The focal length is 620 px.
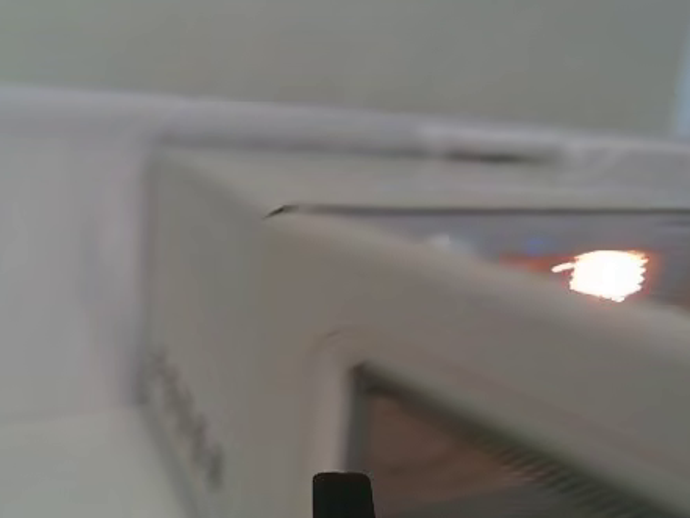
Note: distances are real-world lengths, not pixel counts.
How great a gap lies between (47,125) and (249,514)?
34.5 cm

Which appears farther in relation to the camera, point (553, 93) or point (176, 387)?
point (553, 93)

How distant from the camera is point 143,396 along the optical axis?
0.60 metres

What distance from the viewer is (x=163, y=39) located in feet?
2.04

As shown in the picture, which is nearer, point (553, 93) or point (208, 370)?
point (208, 370)

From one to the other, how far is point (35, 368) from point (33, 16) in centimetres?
32.3

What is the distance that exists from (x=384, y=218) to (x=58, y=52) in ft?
1.42

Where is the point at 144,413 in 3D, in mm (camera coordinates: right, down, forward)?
(-194, 150, 587)

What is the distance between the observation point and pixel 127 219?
1.781 feet

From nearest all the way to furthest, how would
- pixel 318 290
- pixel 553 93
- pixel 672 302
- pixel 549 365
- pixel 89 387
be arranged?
pixel 549 365 → pixel 318 290 → pixel 672 302 → pixel 89 387 → pixel 553 93

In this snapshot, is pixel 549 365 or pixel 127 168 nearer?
pixel 549 365

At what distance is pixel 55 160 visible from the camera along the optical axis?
0.50 m

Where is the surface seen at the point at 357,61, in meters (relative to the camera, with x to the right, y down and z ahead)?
(0.014, -0.234, 0.743)

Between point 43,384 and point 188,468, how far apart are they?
19.0 cm

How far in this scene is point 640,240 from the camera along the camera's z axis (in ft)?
1.43

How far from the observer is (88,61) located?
0.60 metres

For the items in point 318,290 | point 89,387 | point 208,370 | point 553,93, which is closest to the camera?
point 318,290

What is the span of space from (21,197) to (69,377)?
0.17 meters

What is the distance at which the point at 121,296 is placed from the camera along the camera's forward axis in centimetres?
56.1

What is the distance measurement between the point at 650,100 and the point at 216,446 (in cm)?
95.7

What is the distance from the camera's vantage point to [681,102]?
1.09 meters

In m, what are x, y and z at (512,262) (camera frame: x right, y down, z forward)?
(0.098, 0.002, 0.373)

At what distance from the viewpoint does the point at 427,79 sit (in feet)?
2.63
